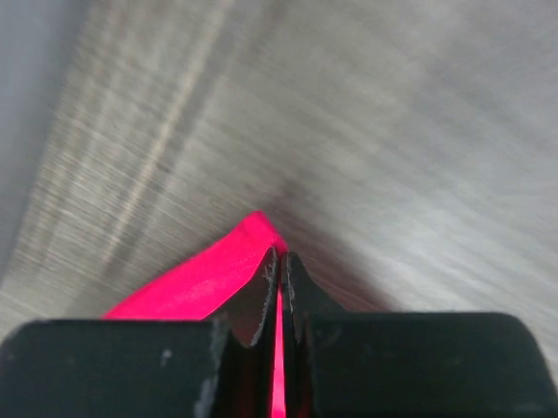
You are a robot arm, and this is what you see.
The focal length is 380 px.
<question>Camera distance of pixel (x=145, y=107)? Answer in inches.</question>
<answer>approximately 6.8 in</answer>
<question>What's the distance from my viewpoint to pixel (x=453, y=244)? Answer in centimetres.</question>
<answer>approximately 17.8 cm</answer>
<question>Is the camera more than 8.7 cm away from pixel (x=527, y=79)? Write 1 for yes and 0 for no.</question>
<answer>1</answer>
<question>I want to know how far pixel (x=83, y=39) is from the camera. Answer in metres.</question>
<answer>approximately 0.166 m</answer>
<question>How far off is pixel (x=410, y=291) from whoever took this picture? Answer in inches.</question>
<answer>approximately 7.5 in</answer>
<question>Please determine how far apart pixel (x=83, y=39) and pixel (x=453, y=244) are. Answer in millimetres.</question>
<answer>approximately 192 mm</answer>
